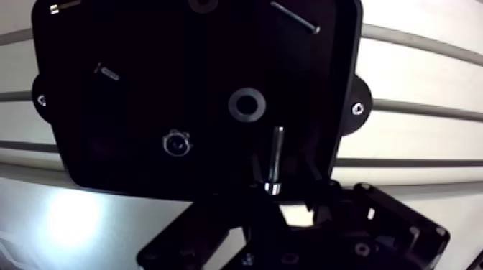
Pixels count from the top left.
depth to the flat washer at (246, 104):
17 cm
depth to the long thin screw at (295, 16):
14 cm
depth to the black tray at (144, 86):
16 cm
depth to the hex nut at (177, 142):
18 cm
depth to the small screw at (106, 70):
16 cm
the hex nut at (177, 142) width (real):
2 cm
